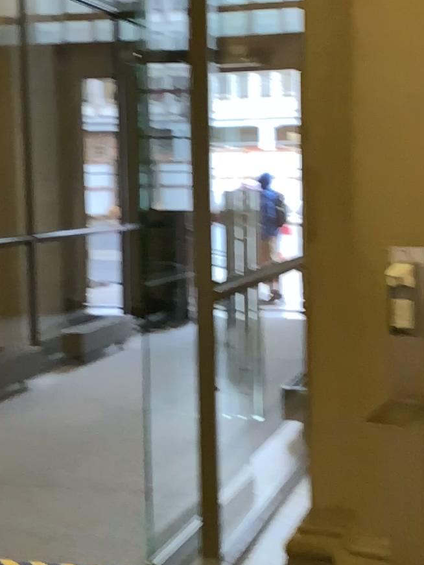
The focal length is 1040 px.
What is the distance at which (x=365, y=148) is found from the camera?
3637 millimetres

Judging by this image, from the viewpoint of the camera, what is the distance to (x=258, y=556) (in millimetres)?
4250

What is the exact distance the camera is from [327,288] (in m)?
3.89

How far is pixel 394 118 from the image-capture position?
3.57 m

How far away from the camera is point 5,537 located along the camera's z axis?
459 cm

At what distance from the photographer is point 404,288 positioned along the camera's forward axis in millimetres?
3576

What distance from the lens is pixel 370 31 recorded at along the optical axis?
141 inches
